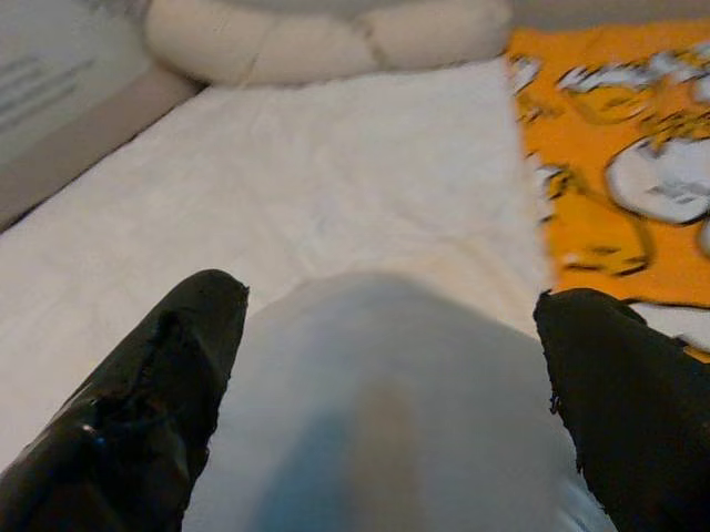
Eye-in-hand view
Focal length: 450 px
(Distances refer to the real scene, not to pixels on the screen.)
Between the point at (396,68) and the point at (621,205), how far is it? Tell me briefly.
Roughly 23.3 inches in a straight line.
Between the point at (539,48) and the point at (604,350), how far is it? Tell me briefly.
Roughly 35.8 inches in a straight line.
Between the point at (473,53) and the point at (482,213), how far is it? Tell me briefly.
Roughly 20.3 inches in a straight line.
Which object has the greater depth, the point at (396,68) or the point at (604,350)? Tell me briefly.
That would be the point at (396,68).
